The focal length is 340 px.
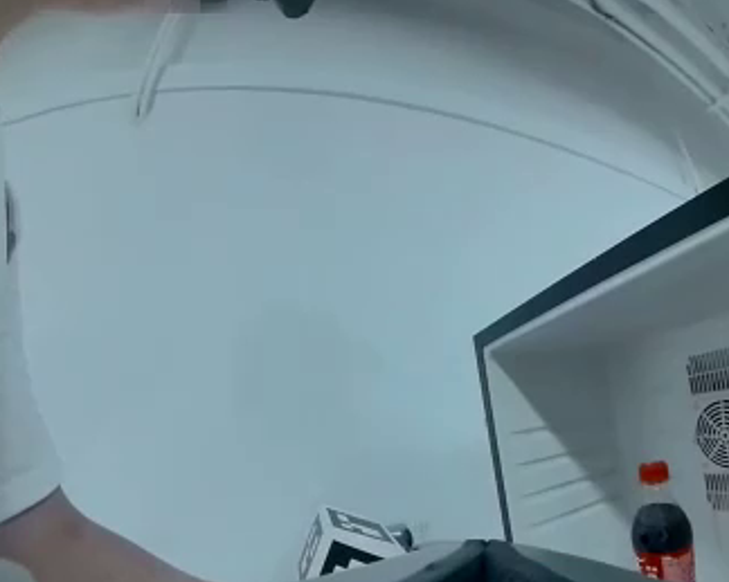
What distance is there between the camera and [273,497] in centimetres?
65.6

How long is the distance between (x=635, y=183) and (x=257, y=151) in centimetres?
152.5

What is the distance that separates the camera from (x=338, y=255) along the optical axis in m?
0.877

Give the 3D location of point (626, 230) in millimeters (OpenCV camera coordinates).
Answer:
(1017, -303, 1119)

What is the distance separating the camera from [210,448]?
0.683 meters

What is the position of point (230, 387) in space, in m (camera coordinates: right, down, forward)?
(-0.295, 0.194, 0.735)

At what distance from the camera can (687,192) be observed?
1368 mm

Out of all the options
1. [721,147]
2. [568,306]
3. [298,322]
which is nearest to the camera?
[568,306]

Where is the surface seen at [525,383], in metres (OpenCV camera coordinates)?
(0.196, 0.111, 0.377)

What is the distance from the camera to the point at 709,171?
1.545 meters

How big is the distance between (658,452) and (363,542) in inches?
15.52

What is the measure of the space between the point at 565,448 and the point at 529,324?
200 mm

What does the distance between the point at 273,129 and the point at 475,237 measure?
0.649 m

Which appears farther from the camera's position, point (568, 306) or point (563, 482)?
point (563, 482)

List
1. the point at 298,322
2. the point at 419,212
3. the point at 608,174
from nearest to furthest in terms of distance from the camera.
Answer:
1. the point at 298,322
2. the point at 419,212
3. the point at 608,174

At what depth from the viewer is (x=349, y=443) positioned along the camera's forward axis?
0.713 metres

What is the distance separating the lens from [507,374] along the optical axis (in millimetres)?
381

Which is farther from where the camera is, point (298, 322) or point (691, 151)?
point (691, 151)

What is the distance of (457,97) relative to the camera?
117.6 centimetres

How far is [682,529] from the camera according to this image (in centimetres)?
16.1

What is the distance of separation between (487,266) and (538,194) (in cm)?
39.2

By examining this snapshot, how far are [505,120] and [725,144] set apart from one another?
100.41 inches

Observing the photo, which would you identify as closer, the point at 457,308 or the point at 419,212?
the point at 457,308
